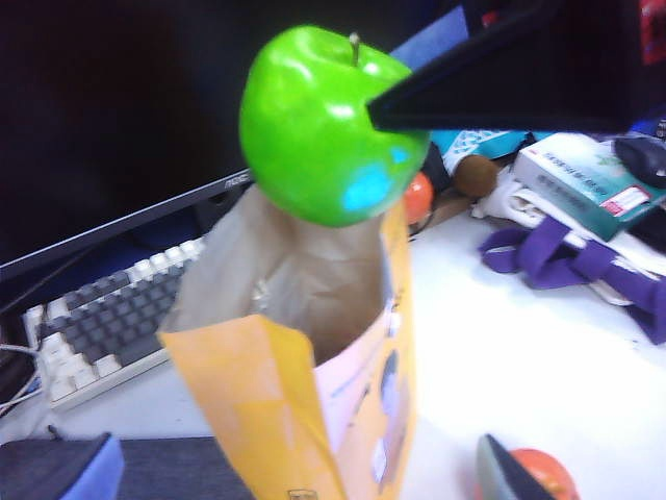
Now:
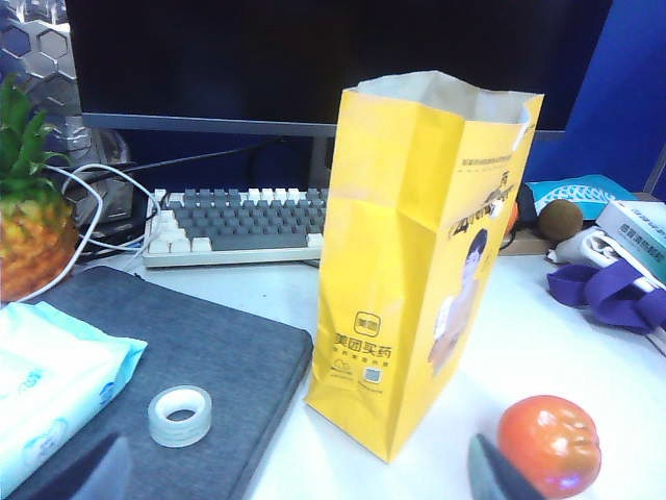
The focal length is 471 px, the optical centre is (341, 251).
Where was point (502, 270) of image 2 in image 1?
[431, 249]
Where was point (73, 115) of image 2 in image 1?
out of view
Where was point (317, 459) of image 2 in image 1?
out of view
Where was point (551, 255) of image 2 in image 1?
[474, 212]
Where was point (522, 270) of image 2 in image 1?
[451, 240]
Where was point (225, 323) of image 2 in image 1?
[166, 469]
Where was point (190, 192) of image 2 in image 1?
[70, 295]
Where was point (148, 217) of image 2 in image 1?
[34, 352]
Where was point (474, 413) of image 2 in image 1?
[449, 462]
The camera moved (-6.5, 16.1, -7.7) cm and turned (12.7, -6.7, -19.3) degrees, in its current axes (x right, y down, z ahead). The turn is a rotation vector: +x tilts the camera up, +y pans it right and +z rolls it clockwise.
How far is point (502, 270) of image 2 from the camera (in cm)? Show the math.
In image 1: (431, 249)
Lens distortion: small
Corrected for the turn = (431, 249) rotated by (-12.7, 6.7, 19.3) degrees = (470, 397)
Parallax in y = 397 - 270 = 127 px
Pixels from centre = 397 - 251 = 146 px
Depth = (focal length * move down - pixels from centre * move ahead) / parallax = (471 * 16.1 - 146 * (-7.7)) / 127 = (7583.1 - (-1124.2)) / 127 = 8707.3 / 127 = 68.6 cm
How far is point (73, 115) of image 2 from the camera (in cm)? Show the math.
In image 1: out of view, so can't triangulate
Depth ~ 53.1 cm
